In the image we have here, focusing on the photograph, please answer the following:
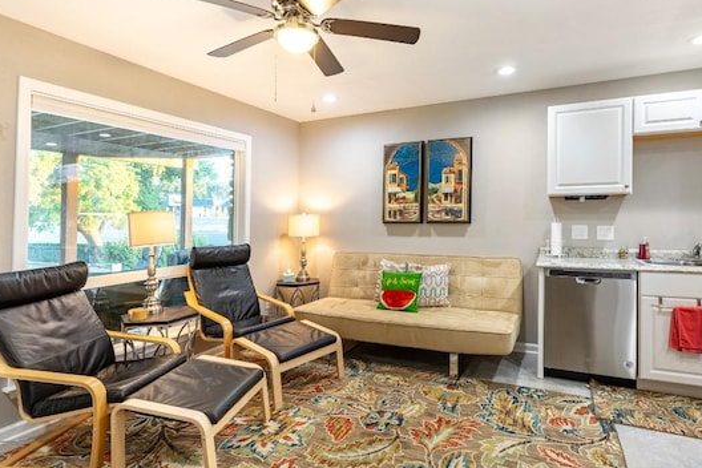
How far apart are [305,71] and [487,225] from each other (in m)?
2.22

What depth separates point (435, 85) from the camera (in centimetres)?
351

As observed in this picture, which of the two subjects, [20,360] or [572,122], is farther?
[572,122]

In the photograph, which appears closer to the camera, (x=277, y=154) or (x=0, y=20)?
(x=0, y=20)

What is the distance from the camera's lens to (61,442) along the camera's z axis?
245cm

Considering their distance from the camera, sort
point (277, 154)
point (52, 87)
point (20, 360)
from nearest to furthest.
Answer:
point (20, 360) < point (52, 87) < point (277, 154)

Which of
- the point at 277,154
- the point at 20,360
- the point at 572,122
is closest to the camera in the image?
the point at 20,360

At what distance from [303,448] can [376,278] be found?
2092 mm

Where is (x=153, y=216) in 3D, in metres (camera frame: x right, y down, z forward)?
(-1.42, -0.13, 2.97)

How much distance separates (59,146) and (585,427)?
3.86 meters

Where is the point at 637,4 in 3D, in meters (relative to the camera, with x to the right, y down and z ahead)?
(1.62, -1.30, 2.11)

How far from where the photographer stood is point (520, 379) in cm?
315

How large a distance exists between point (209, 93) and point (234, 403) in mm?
2789

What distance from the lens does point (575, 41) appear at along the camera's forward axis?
258 centimetres

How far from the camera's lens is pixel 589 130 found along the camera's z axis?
3.11 metres

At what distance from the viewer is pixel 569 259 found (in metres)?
3.22

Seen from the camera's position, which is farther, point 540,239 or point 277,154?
point 277,154

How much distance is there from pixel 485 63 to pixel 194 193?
2802 millimetres

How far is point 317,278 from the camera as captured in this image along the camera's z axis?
4770 mm

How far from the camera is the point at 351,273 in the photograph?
170 inches

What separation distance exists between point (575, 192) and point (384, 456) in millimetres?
2516

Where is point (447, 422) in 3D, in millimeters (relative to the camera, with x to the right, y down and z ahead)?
(618, 1193, 2532)

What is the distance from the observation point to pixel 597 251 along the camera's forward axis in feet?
11.1
